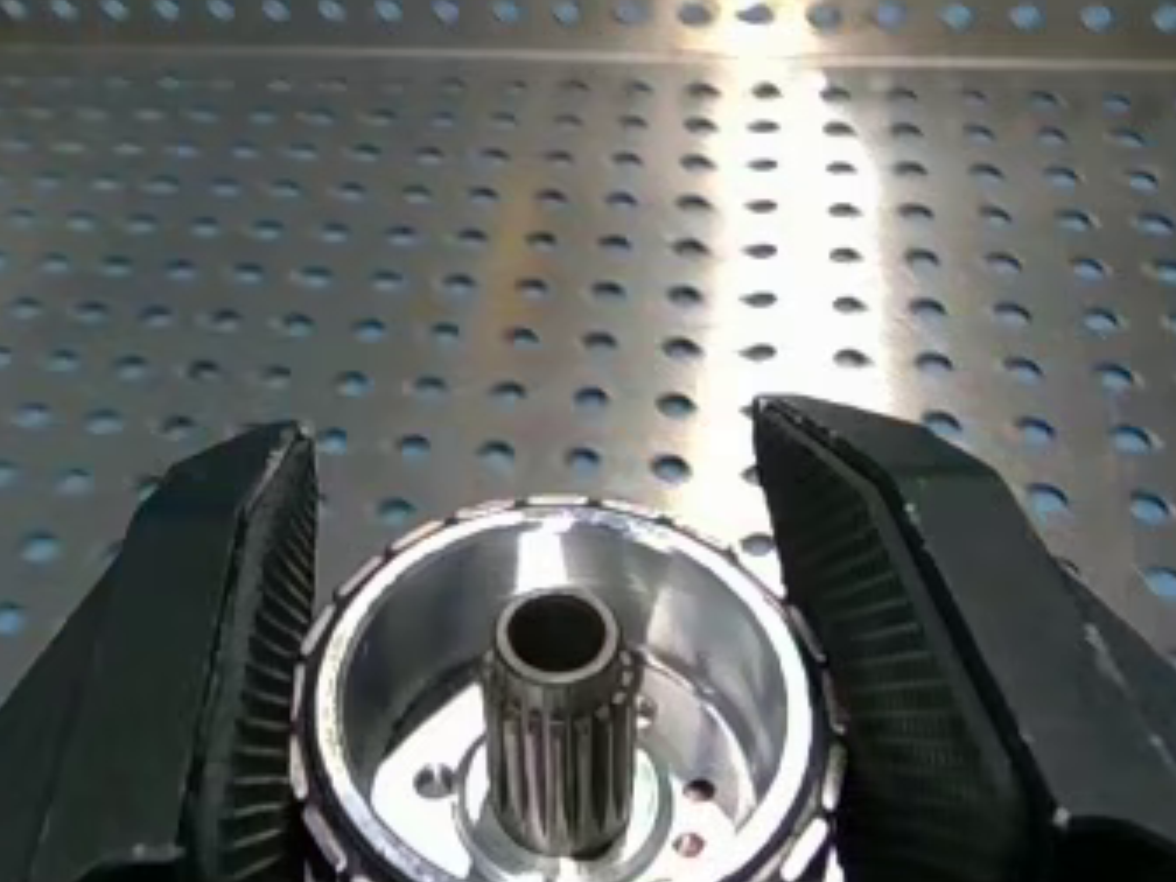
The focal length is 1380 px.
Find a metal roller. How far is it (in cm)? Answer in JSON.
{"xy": [568, 750], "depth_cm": 7.6}
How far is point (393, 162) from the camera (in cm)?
30.6
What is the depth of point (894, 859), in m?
0.073
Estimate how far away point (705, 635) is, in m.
0.087
